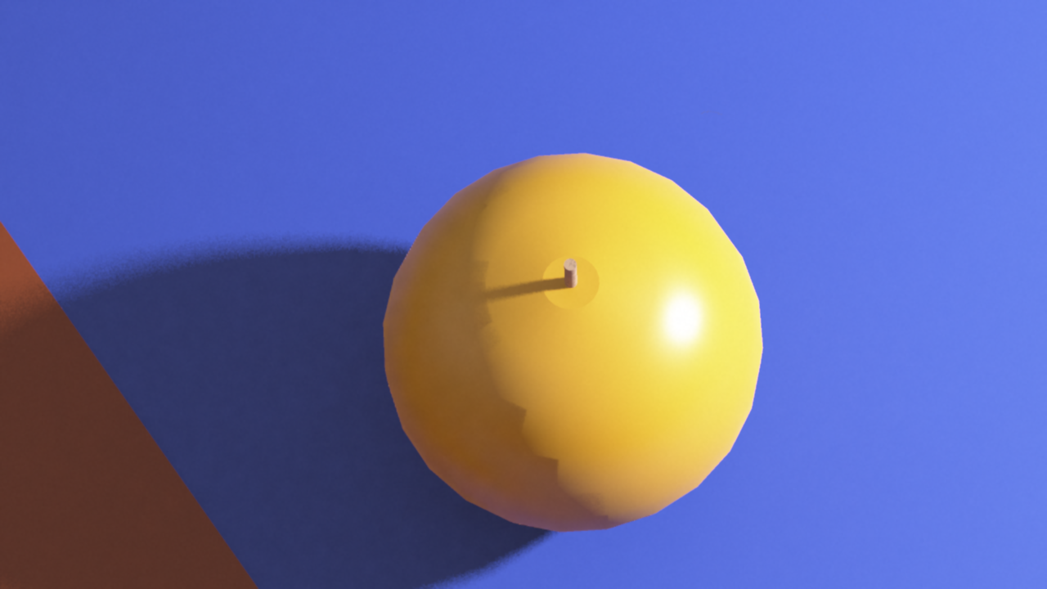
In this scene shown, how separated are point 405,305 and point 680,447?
6.4 cm

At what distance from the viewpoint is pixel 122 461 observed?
68.7 cm

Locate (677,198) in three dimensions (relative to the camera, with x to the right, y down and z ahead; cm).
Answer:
(3.2, -2.0, 64.1)

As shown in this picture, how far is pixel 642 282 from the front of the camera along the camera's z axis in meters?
0.622

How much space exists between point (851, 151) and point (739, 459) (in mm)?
79

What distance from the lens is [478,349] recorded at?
622mm

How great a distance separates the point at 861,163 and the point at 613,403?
12.0cm

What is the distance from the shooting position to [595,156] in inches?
25.66

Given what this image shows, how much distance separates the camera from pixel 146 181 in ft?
2.333

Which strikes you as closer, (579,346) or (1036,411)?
(579,346)

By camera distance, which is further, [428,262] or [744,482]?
[744,482]

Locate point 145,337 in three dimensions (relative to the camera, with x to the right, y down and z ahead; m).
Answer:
(-0.086, 0.010, 0.698)

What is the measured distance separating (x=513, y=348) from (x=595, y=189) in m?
0.039

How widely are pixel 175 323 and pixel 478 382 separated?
10.5 cm

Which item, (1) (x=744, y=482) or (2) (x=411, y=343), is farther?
(1) (x=744, y=482)

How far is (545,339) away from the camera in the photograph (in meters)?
0.618

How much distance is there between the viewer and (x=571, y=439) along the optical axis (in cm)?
62.1

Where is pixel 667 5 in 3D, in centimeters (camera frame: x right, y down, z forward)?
(3.4, -6.8, 72.3)

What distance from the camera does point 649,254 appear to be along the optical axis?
625 millimetres

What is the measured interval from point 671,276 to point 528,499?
0.055m

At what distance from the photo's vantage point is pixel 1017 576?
67.4 centimetres
